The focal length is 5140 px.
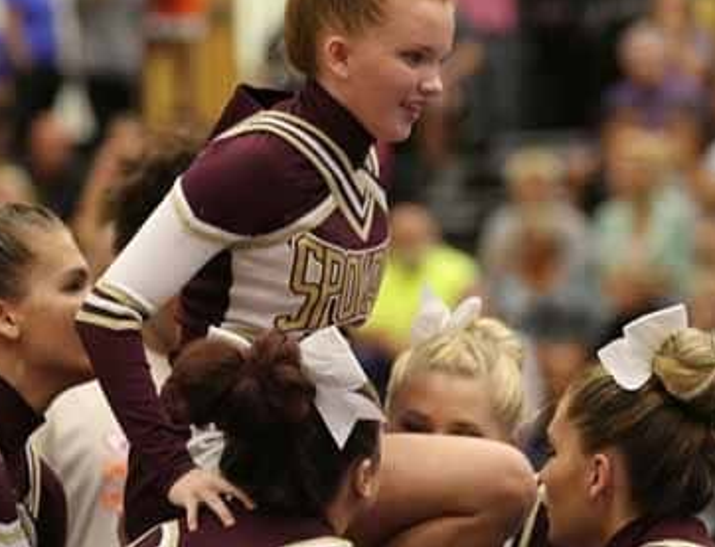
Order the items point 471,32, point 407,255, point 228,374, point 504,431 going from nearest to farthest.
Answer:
point 228,374 < point 504,431 < point 407,255 < point 471,32

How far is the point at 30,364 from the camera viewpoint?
7.71 m

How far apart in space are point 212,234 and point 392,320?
980 centimetres

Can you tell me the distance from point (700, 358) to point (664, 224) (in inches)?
418

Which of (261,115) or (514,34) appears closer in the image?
(261,115)

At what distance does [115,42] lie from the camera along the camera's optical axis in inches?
905

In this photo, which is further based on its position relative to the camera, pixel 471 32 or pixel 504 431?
pixel 471 32

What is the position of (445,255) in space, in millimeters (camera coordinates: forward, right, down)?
(17691, 303, -61)

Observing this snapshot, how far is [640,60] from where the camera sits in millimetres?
20446

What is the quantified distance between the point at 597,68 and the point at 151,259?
16.3m

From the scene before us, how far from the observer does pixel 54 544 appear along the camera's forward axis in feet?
26.5

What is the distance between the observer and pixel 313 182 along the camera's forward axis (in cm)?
748

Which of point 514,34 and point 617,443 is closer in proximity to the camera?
point 617,443

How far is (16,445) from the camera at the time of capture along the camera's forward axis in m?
7.68

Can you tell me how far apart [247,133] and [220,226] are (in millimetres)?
186

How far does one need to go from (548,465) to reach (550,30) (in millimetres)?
16251

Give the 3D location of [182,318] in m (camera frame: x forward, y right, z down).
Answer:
(7.76, -0.26, 0.07)

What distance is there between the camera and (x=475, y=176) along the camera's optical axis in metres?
22.1

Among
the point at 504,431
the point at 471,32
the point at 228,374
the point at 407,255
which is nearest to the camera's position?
the point at 228,374

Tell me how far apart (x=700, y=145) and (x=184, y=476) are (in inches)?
510

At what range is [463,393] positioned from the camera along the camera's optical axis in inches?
322

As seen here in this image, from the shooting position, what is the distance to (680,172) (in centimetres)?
1875

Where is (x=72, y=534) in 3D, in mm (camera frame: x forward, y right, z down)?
(8675, -482, 440)
